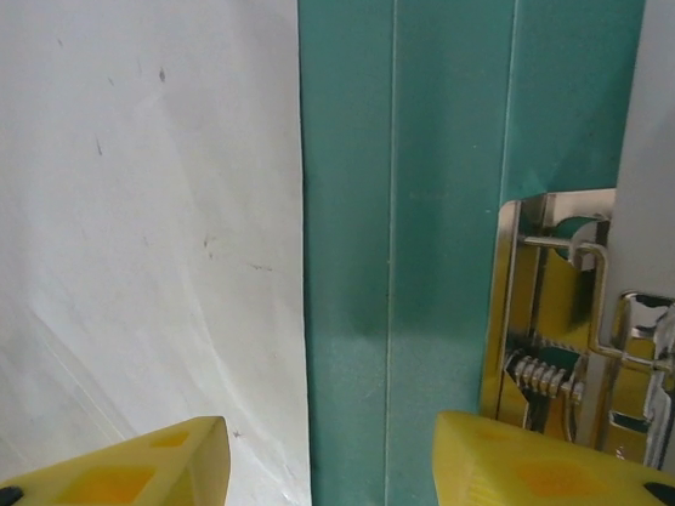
**Question:** How far is the metal clip at column 568, row 353 located from the spot at column 356, row 365?
**Answer:** 0.046 meters

**Question:** Is the spot at column 410, row 262 at less than 0.046 meters from the camera?
**Answer:** no

**Question:** Range to the spot at column 356, row 365?
**Answer:** 0.109 meters

**Question:** Depth to the metal clip at column 568, row 353, please.
**Answer:** 0.081 meters

**Question:** distance camera the spot at column 115, row 146
**Answer:** 0.131 meters

**Question:** Tell which is farther away: the spot at column 444, row 126 or the spot at column 100, row 288.
**Answer:** the spot at column 100, row 288

**Question:** Does the spot at column 296, row 147 appear closer to the camera than the spot at column 205, row 447 in this picture?
**Answer:** no

**Question:** Using depth, how far is the spot at column 296, row 147 from the spot at column 410, row 262?
**Answer:** 0.034 meters

